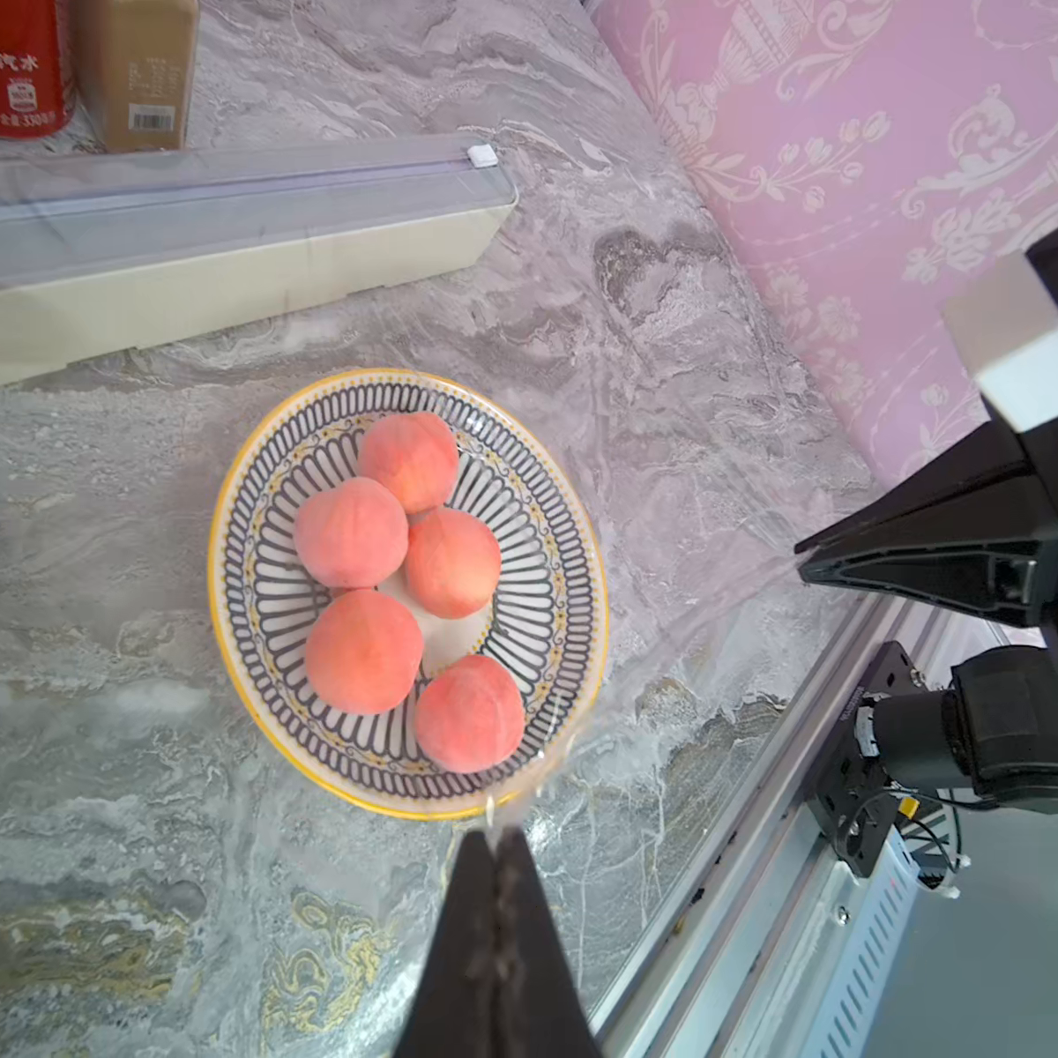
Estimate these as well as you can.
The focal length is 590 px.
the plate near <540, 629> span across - 19.9 centimeters
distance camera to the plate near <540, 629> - 33.8 centimeters
